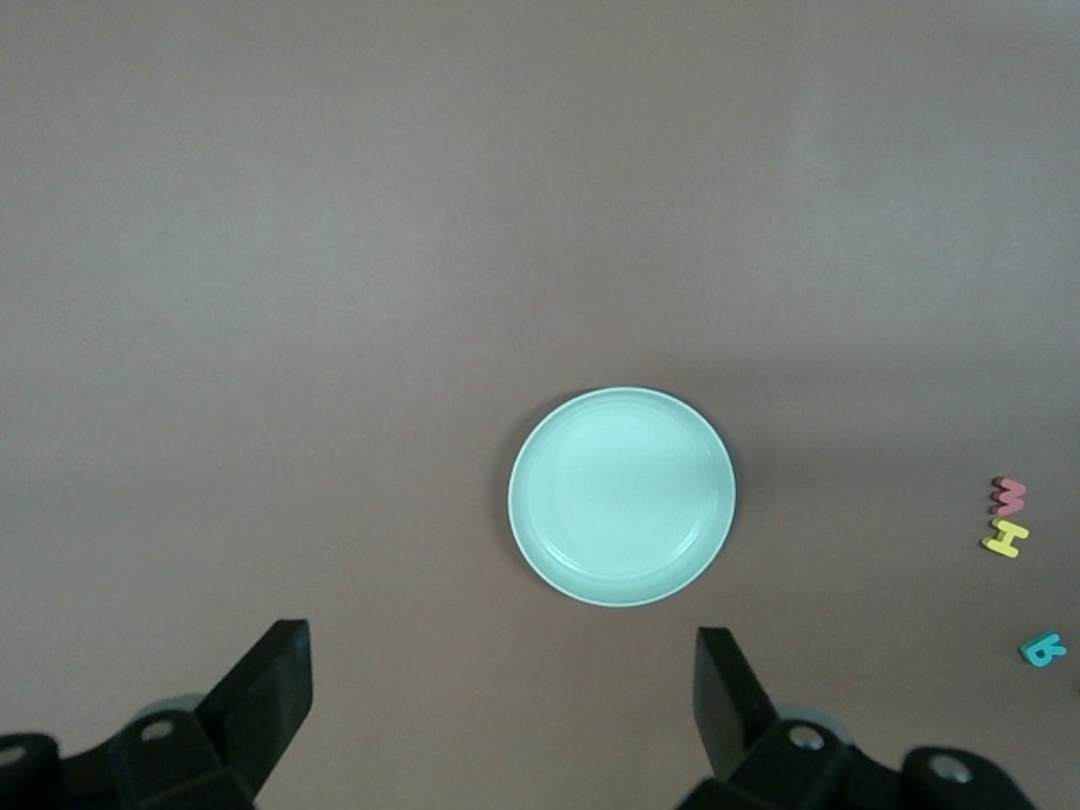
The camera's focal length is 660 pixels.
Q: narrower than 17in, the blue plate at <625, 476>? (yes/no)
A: Yes.
